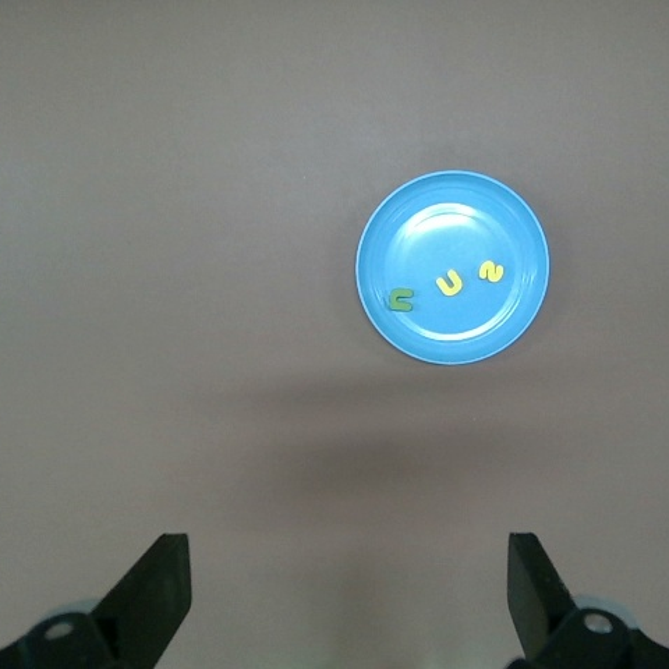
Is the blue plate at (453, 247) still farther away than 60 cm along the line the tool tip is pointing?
No.
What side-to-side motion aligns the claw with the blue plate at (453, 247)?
The lateral shift required before the jaws line up with the blue plate at (453, 247) is 8.1 cm right.
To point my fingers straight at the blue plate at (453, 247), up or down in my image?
In my own camera frame, to point at the blue plate at (453, 247) I have to go up.
